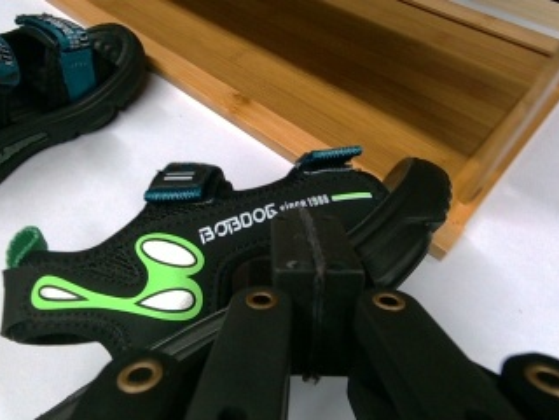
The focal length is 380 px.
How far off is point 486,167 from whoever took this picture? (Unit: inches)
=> Somewhere near 7.6 inches.
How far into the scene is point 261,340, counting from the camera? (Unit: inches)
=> 2.4 inches or so.
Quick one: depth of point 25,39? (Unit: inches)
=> Roughly 9.4 inches.
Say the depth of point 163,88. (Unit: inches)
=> Close to 11.4 inches.
